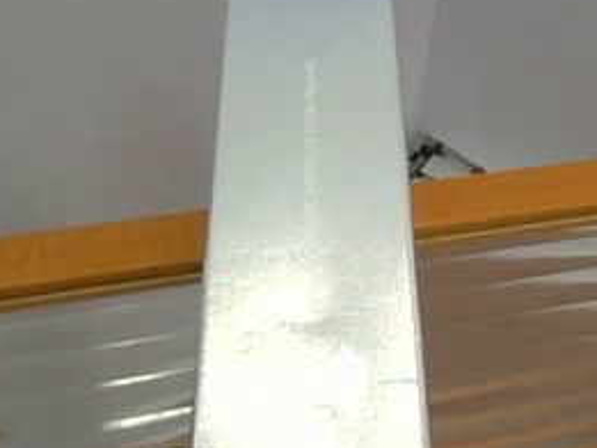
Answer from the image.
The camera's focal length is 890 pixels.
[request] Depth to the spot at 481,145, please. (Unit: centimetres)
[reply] The spot at 481,145 sits about 66.0 centimeters away.
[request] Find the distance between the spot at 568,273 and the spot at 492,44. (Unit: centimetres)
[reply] About 40.1 centimeters, straight-line.
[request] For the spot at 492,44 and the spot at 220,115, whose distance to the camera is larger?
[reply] The spot at 492,44 is further away.
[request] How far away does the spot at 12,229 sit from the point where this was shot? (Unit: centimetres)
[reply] I'd estimate 36.3 centimeters.
